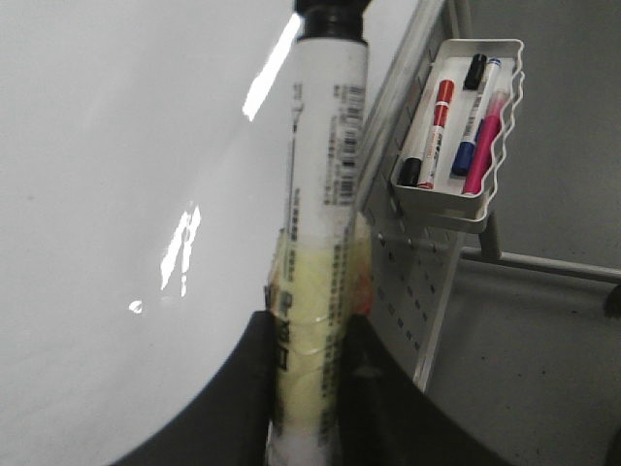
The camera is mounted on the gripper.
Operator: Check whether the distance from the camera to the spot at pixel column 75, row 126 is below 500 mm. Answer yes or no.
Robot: yes
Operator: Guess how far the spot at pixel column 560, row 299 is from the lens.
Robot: 1022 mm
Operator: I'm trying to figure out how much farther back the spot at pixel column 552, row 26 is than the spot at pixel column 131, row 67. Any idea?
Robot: 1160 mm
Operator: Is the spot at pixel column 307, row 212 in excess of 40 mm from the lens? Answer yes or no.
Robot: yes
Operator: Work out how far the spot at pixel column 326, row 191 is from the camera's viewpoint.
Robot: 97 mm
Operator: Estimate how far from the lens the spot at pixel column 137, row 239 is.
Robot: 228 mm
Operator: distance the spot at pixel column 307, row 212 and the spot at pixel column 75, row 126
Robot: 177 mm
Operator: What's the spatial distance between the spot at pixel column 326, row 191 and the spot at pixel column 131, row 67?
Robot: 193 mm
